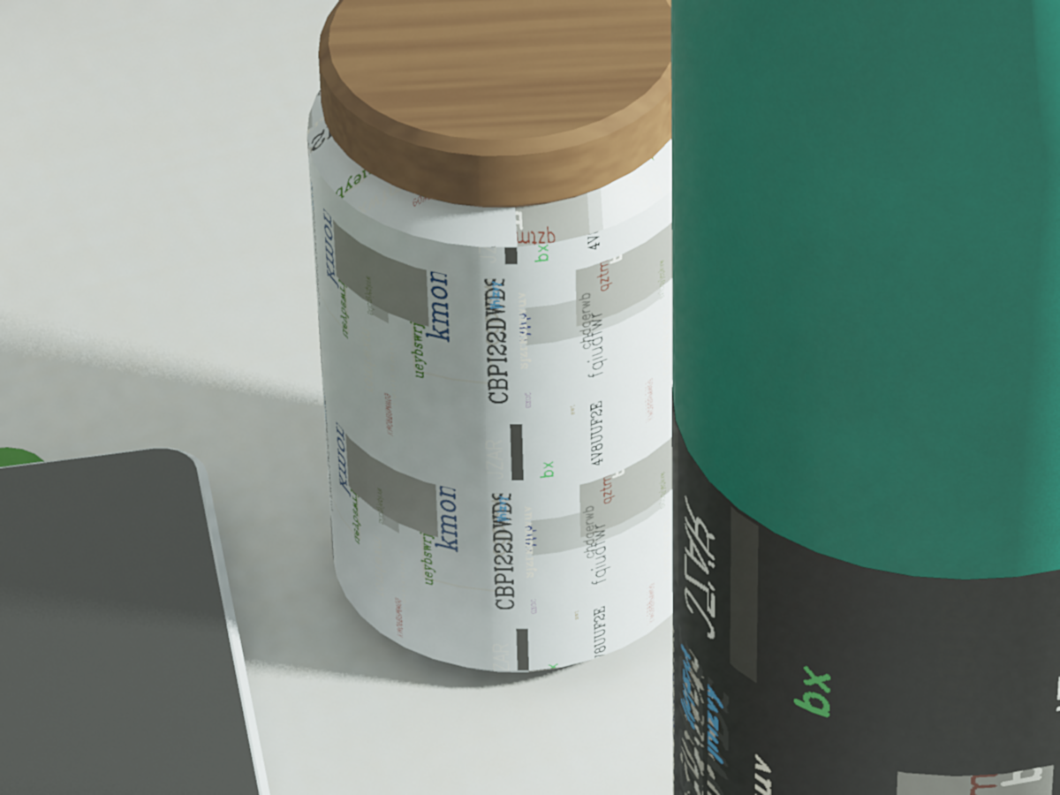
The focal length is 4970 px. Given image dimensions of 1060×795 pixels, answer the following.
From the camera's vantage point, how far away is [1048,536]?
734 mm

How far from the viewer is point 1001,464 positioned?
0.723 metres

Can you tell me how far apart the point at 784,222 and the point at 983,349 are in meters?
0.034

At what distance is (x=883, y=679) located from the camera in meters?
0.753

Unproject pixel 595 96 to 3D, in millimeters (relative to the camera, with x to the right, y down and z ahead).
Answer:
(12, -53, 877)

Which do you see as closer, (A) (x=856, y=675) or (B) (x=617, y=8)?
(A) (x=856, y=675)

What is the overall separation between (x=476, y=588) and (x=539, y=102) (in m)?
0.104

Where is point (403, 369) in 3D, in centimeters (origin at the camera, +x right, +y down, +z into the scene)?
(-2.3, -0.5, 90.2)

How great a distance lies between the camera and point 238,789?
35.93 inches

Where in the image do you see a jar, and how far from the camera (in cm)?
(497, 321), 88.8 cm

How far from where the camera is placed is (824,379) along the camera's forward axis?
0.721m

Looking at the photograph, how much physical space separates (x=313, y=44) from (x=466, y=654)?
0.214m

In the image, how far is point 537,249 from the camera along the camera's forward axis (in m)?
0.878

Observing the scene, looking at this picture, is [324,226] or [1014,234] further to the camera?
[324,226]

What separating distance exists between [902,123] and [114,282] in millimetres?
383

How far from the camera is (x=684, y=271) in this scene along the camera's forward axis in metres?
0.742

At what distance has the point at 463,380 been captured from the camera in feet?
2.945

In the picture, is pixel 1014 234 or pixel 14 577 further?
pixel 14 577
